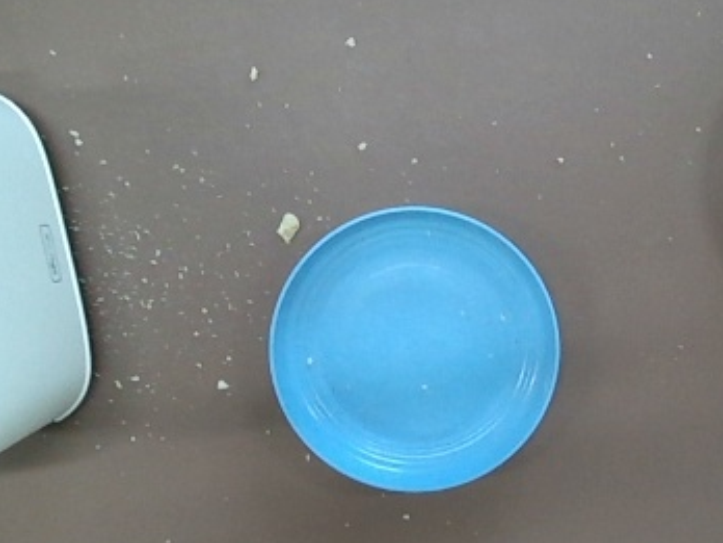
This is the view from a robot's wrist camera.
How far is the spot at pixel <92, 40> from me, looking through this camera? -> Around 56.6 cm.
Is the spot at pixel <636, 159> less than 110 cm away from where the picture was taken? -> Yes.
Work out how far the spot at pixel <694, 142> is from the camera's viewpoint. -> Around 54.5 cm.
Find the distance between the spot at pixel <129, 344> and the camera. -> Around 58.4 cm.
Please tell me the depth of the spot at pixel <283, 519> as seen from the camera. -> Around 58.9 cm.
How far away from the viewer does the spot at pixel <50, 63> sit? -> Around 56.9 cm.
